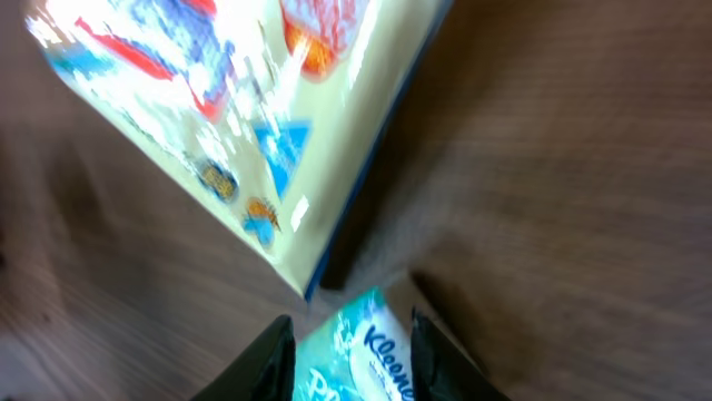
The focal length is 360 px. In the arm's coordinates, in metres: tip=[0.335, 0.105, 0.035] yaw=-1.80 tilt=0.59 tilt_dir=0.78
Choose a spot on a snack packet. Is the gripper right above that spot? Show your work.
Snack packet: at (248, 87)
Going straight down, the gripper lands at: (415, 278)
Error right in the picture ~ -0.054 m
Error up in the picture ~ 0.070 m
Picture right, in the arm's axes = (cos(yaw), sin(yaw)) = (cos(-1.80), sin(-1.80)) = (-0.227, -0.974)
Picture up, in the arm's axes = (-sin(yaw), cos(yaw)) = (0.974, -0.227)
Move = error right * picture right + error up * picture up = -0.054 * (-0.227, -0.974) + 0.070 * (0.974, -0.227) = (0.080, 0.037) m
New position = tip + move = (0.335, 0.105) + (0.080, 0.037) = (0.415, 0.142) m
Distance to move = sqrt(0.080**2 + 0.037**2) = 0.088 m
Lined up (within 0.02 m)? 0.088 >= 0.02, so no
